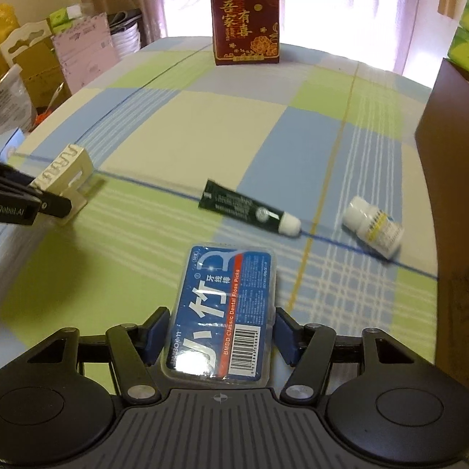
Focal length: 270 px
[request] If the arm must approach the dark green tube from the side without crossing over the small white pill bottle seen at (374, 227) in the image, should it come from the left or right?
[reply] Left.
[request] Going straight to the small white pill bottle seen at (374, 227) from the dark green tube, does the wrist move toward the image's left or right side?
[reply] Right.
